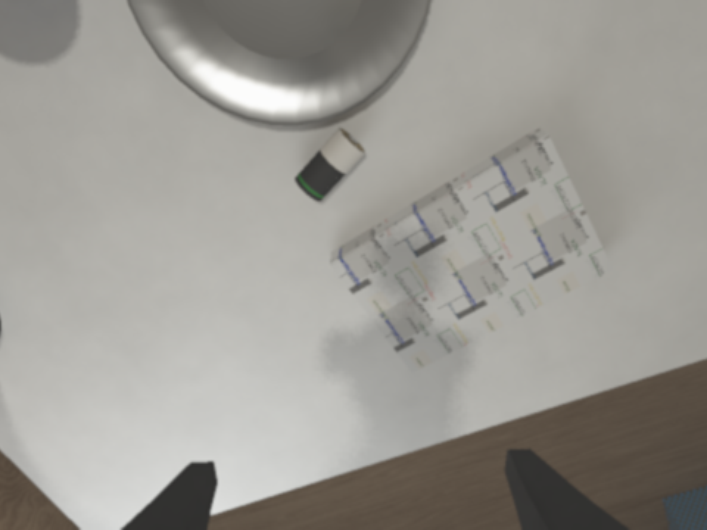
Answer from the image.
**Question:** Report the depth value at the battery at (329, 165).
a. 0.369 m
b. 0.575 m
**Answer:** a

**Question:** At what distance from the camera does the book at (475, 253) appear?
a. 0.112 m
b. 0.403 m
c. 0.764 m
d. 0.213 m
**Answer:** b

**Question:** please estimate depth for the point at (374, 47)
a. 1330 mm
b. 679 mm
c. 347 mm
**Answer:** c

